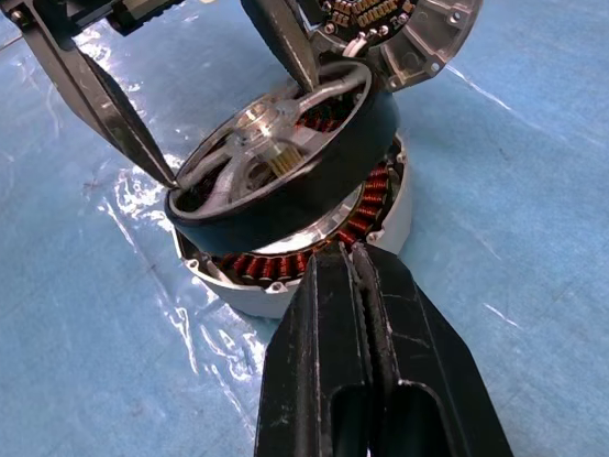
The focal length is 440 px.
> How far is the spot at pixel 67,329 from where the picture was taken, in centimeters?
Its depth is about 20.0 cm.
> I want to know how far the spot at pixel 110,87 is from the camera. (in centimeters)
It's about 15.0 cm away.
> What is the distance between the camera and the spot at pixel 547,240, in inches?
6.5 in.
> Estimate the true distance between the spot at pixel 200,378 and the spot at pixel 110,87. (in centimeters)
Close to 11.3 cm.
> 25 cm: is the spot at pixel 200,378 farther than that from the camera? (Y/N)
N
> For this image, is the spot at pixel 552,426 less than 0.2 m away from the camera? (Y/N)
Y
